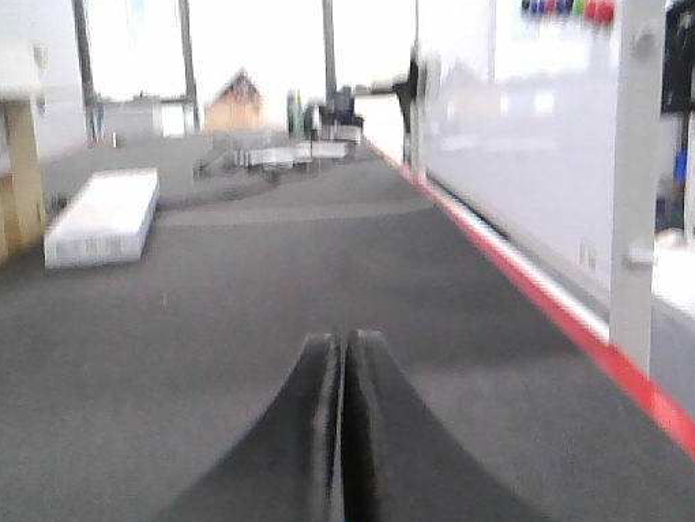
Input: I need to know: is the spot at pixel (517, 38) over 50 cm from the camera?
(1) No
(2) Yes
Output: (2) Yes
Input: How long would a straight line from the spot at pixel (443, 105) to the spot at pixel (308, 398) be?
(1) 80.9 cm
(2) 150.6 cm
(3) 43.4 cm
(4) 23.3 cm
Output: (2) 150.6 cm
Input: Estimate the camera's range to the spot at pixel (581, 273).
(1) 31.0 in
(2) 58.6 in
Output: (1) 31.0 in
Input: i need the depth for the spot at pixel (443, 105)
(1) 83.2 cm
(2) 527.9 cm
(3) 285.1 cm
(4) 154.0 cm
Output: (4) 154.0 cm
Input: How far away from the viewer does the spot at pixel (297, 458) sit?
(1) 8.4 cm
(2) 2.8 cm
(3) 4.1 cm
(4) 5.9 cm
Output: (1) 8.4 cm
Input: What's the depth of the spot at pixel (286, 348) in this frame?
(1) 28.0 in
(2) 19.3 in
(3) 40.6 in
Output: (1) 28.0 in
